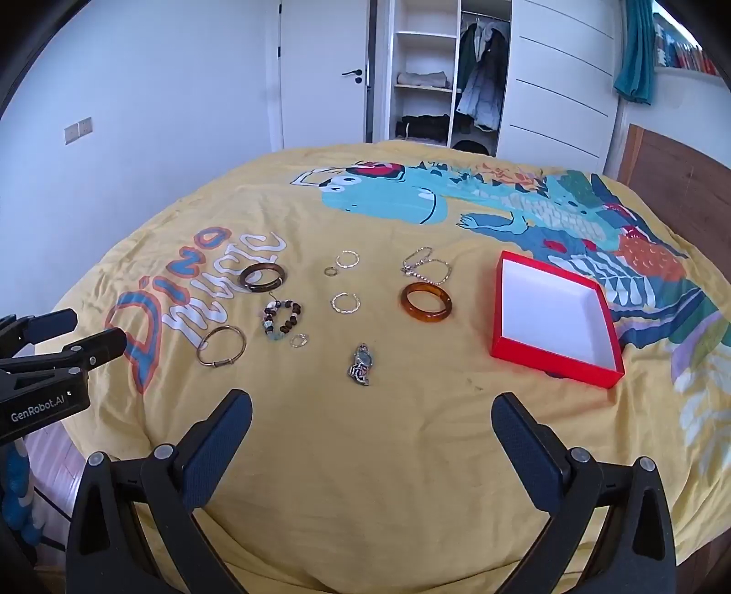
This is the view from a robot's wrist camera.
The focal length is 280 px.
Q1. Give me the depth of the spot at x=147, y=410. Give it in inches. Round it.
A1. 10 inches

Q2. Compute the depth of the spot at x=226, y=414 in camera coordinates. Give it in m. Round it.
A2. 0.08 metres

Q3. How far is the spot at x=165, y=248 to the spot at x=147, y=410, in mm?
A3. 429 millimetres

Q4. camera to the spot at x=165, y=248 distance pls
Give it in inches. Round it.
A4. 20 inches

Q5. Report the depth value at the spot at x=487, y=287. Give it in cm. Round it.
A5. 42 centimetres

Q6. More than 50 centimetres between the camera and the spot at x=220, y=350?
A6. no

